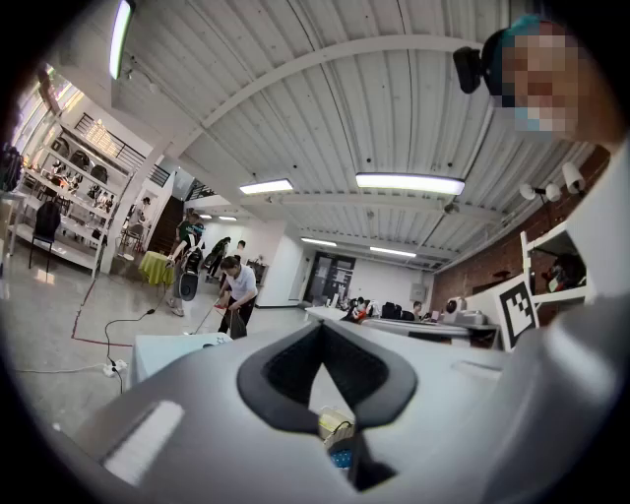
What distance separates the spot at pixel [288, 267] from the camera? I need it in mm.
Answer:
roughly 4880 mm
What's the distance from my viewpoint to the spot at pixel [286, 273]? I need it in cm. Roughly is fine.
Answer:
roughly 484 cm
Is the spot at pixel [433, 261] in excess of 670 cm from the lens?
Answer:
no
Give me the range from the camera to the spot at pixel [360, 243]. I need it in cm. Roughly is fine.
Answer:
roughly 432 cm
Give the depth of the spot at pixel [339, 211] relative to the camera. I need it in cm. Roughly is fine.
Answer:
roughly 330 cm
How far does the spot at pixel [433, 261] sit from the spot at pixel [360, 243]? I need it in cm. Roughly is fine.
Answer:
roughly 249 cm
